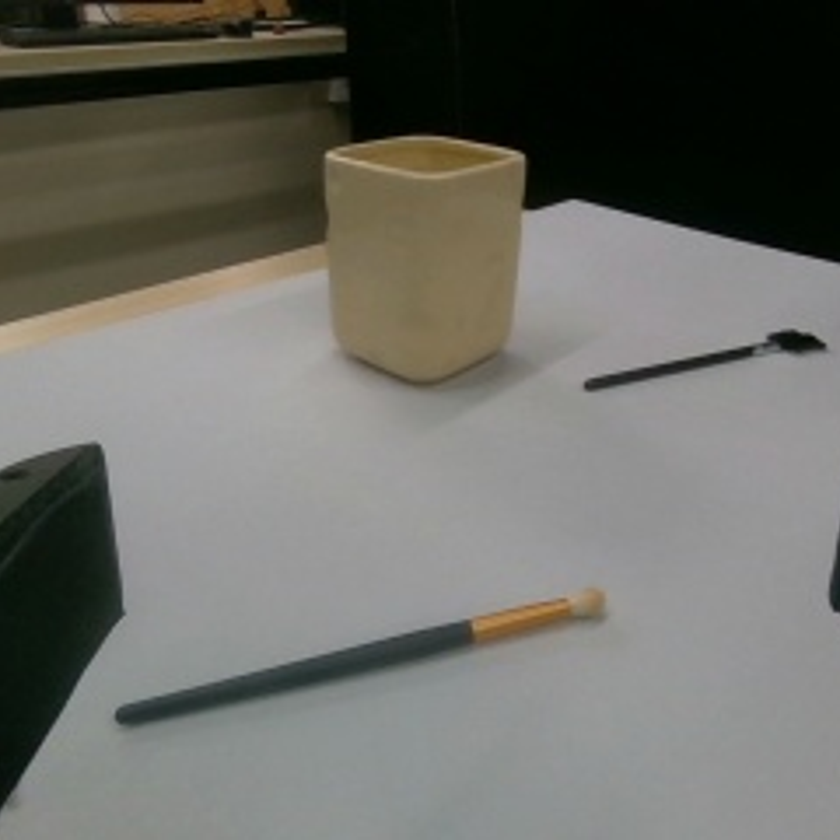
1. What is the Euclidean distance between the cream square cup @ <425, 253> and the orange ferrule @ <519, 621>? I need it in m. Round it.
0.18 m.
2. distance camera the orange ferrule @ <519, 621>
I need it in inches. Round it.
10 in.
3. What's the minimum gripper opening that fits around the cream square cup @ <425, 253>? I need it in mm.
98 mm.
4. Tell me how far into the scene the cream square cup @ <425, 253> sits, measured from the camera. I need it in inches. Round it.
14 in.
